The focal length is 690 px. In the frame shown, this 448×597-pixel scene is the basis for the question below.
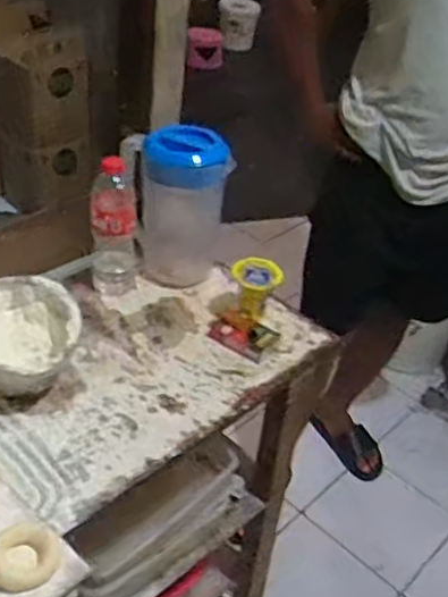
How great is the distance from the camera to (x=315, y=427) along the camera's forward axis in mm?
1872

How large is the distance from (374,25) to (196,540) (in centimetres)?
95.8

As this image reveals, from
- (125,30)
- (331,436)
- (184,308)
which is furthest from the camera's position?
(125,30)

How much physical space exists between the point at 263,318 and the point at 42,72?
1.791 metres

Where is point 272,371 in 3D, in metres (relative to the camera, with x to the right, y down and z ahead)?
(0.070, 0.106, 0.996)

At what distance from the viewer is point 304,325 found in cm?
108.1

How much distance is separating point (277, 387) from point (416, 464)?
1052 mm

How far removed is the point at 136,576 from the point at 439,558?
1.015m

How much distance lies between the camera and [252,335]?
1029mm

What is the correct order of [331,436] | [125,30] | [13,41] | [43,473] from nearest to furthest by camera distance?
[43,473] < [331,436] < [125,30] < [13,41]

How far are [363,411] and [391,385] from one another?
0.152 metres

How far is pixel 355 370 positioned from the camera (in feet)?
6.678

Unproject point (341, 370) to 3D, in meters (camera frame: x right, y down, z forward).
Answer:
(0.344, 0.213, 2.028)

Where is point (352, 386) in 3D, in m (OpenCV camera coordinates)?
(0.375, 0.260, 2.036)

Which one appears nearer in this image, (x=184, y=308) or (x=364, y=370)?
(x=184, y=308)

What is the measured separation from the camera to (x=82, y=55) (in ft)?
7.993

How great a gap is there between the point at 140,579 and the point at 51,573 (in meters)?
0.373

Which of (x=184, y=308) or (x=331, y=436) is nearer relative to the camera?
(x=184, y=308)

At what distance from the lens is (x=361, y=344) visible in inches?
79.32

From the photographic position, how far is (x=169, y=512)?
1116 mm

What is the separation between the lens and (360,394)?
2040 millimetres

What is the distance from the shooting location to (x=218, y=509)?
1.093 meters
